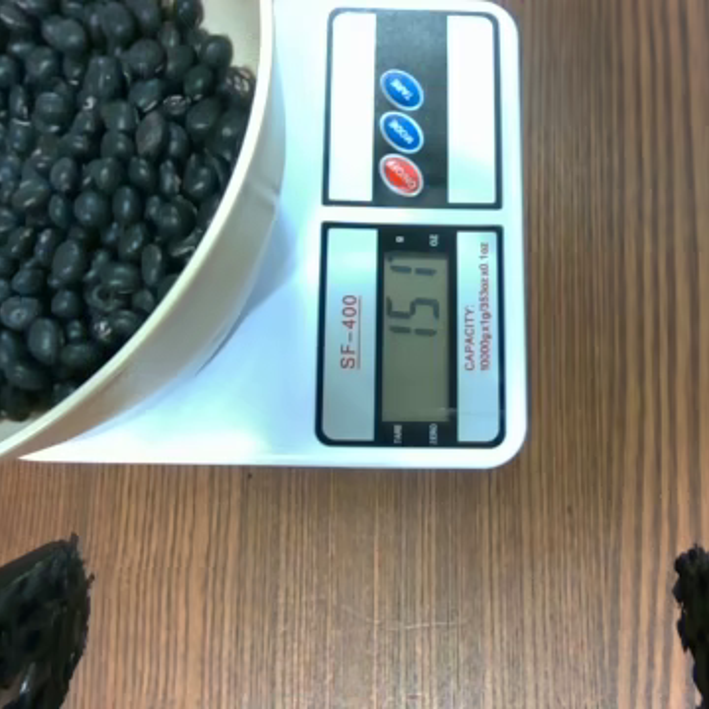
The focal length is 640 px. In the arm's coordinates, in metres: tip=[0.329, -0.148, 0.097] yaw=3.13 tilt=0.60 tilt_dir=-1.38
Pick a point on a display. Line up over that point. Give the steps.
Display: at (418, 318)
Where the gripper would land: (441, 510)
Error right in the picture ≈ -0.006 m
Error up in the picture ≈ 0.059 m
Picture right, in the arm's axes = (cos(yaw), sin(yaw)) = (cos(3.13), sin(3.13)) = (-1.000, 0.012)
Picture up, in the arm's axes = (-sin(yaw), cos(yaw)) = (-0.012, -1.000)
Move = error right × picture right + error up × picture up = -0.006 × (-1.000, 0.012) + 0.059 × (-0.012, -1.000) = (0.005, -0.059) m
Target = tip + move = (0.329, -0.148) + (0.005, -0.059) = (0.334, -0.207) m
Distance to move = √(0.005² + (-0.059)²) = 0.059 m
Lined up before the move (within 0.02 m)? 0.059 ≥ 0.02, so no
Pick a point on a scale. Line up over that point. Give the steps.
Scale: at (365, 373)
Where the gripper would land: (441, 510)
Error right in the picture ≈ -0.021 m
Error up in the picture ≈ 0.042 m
Picture right, in the arm's axes = (cos(yaw), sin(yaw)) = (cos(3.13), sin(3.13)) = (-1.000, 0.012)
Picture up, in the arm's axes = (-sin(yaw), cos(yaw)) = (-0.012, -1.000)
Move = error right × picture right + error up × picture up = -0.021 × (-1.000, 0.012) + 0.042 × (-0.012, -1.000) = (0.020, -0.042) m
Target = tip + move = (0.329, -0.148) + (0.020, -0.042) = (0.349, -0.190) m
Distance to move = √(0.020² + (-0.042)²) = 0.047 m
Lined up before the move (within 0.02 m)? 0.047 ≥ 0.02, so no
